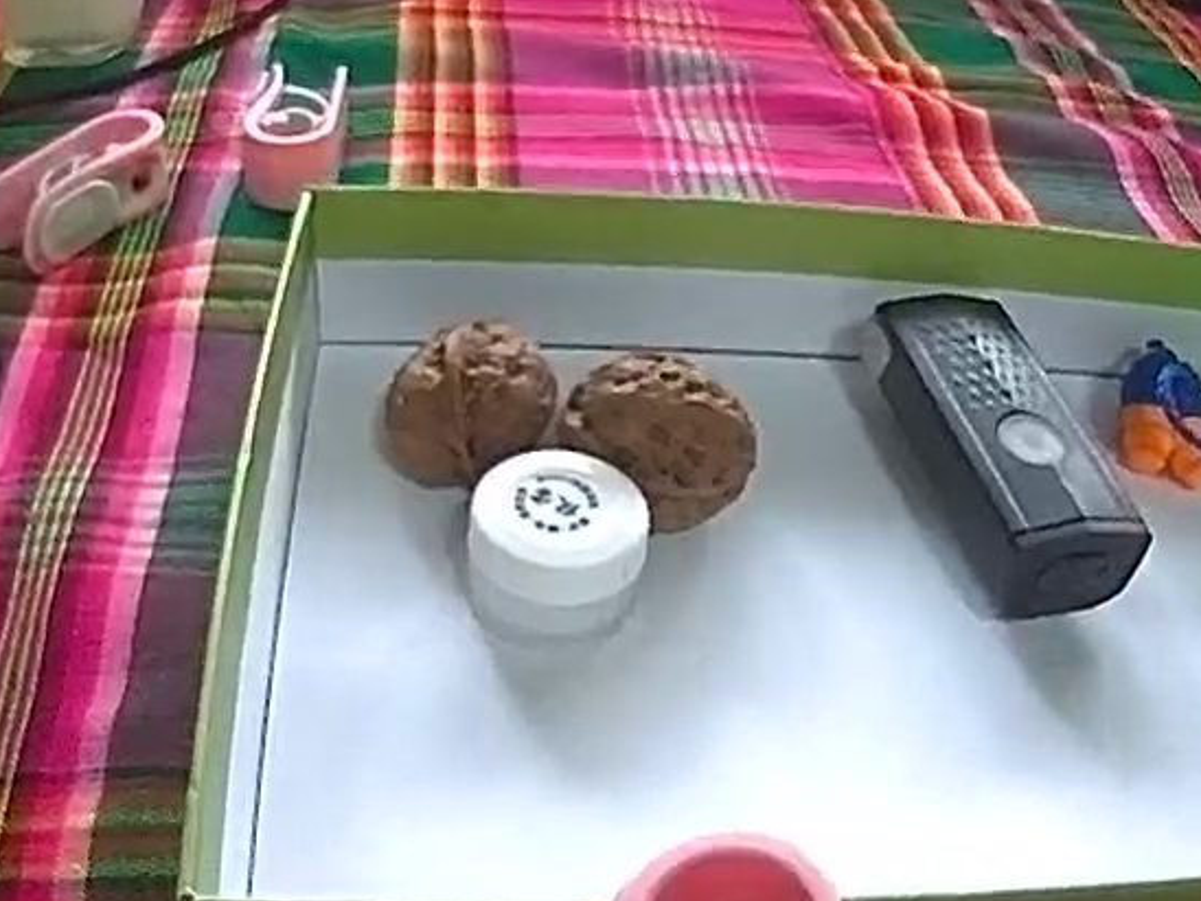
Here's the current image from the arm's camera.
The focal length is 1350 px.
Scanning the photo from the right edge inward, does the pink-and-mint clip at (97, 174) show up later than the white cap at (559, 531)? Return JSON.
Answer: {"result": "yes"}
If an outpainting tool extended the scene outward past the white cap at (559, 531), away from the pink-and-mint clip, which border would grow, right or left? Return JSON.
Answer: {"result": "right"}
